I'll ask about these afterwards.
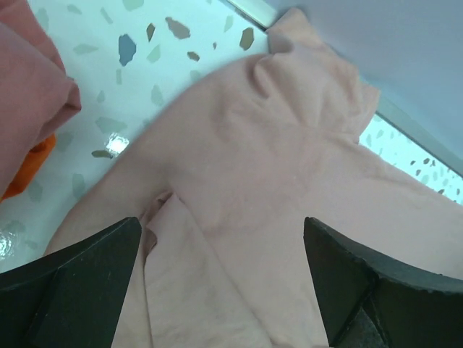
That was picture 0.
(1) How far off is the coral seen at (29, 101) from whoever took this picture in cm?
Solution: about 10.8 cm
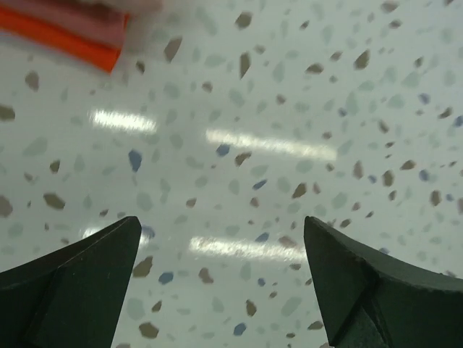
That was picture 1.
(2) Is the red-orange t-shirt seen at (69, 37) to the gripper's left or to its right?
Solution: left
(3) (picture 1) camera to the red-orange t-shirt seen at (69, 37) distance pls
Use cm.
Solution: about 22.7 cm
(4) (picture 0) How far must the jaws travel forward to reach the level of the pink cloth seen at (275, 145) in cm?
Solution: about 12.3 cm
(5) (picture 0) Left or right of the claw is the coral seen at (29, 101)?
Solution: left
